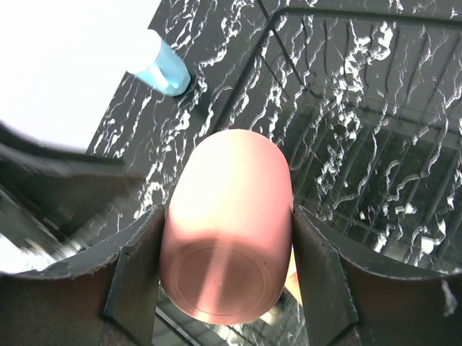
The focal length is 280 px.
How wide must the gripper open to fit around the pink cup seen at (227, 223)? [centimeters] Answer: 5.7 cm
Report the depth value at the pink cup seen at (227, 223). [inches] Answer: 4.4 in
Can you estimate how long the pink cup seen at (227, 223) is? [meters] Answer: 0.107 m
